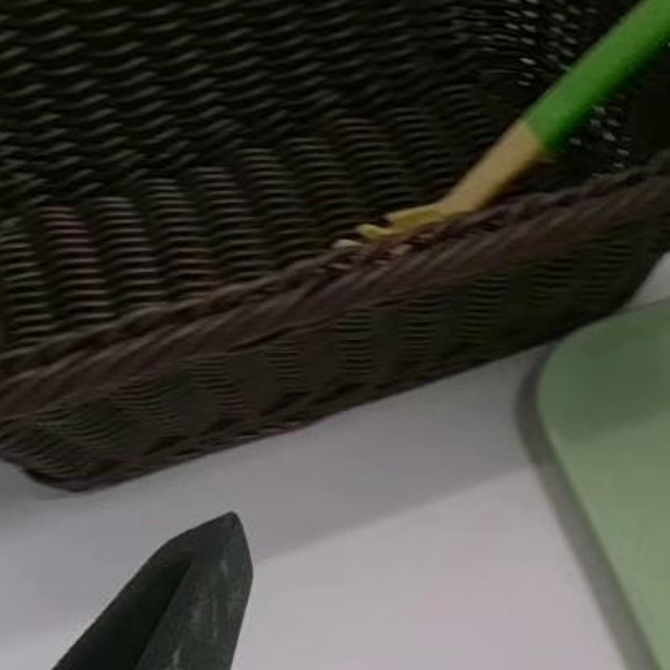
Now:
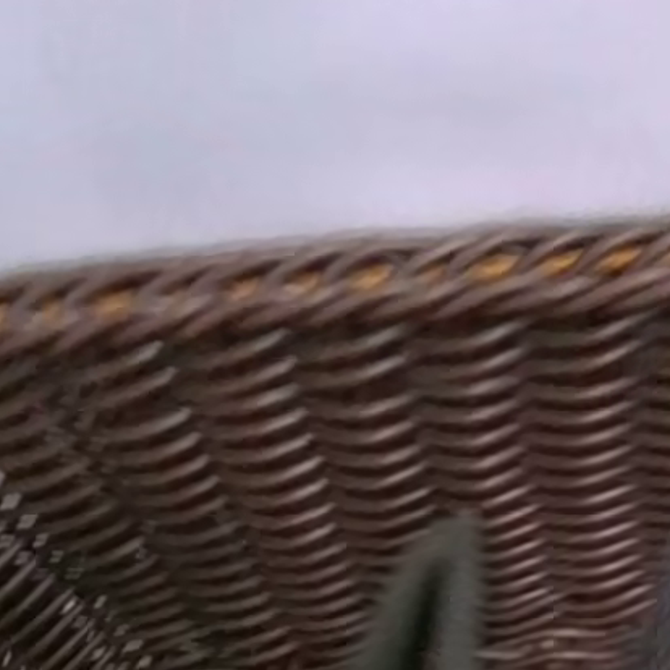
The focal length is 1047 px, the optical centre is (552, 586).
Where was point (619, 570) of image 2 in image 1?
[264, 103]
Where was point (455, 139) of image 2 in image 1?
out of view
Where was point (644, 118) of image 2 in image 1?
out of view
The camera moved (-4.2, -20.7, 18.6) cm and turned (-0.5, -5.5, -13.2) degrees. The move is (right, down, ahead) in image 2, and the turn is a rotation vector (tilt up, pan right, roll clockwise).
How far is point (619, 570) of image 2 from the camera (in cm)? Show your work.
Same point in image 1: (264, 103)
Lens distortion: small
With the camera's turn undone = (264, 103) rotated by (0.5, 5.5, 13.2) degrees = (484, 59)
Parallax in y = 59 − 570 = -511 px
Pixels from centre = 59 − 586 = -527 px
Depth = (focal length × move down − pixels from centre × move ahead) ÷ parallax = (1047 × (-20.7) − (-527) × 18.6) ÷ (-511) = (-21672.9 − (-9802.2)) ÷ (-511) = -11870.7 ÷ (-511) = 23.2 cm
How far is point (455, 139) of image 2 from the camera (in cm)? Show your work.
Same point in image 1: out of view, so can't triangulate
Depth ≈ 16.1 cm
